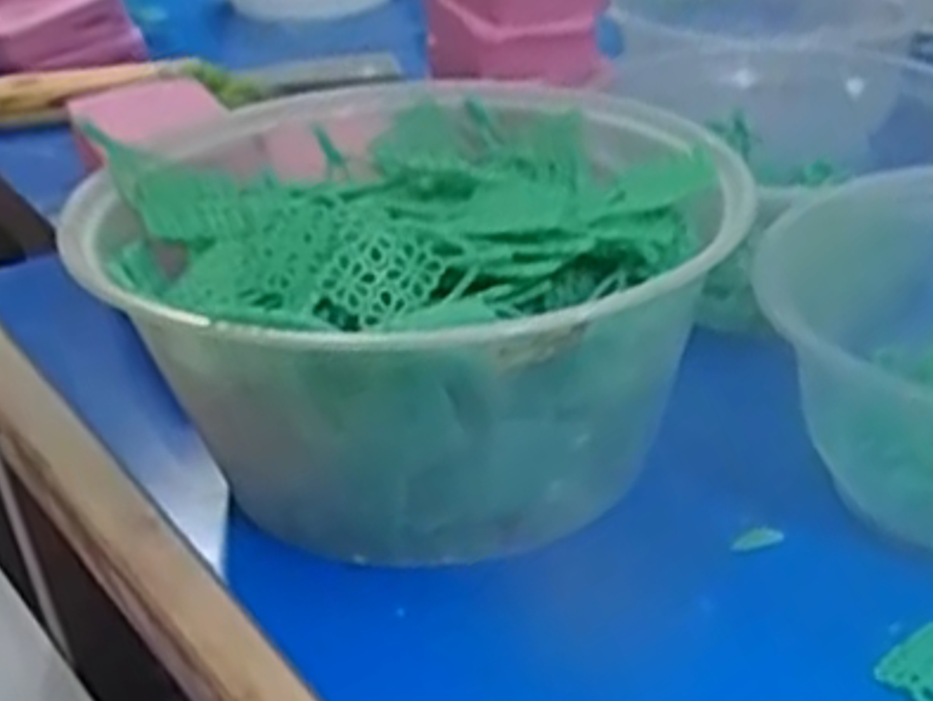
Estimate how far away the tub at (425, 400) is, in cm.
37.8
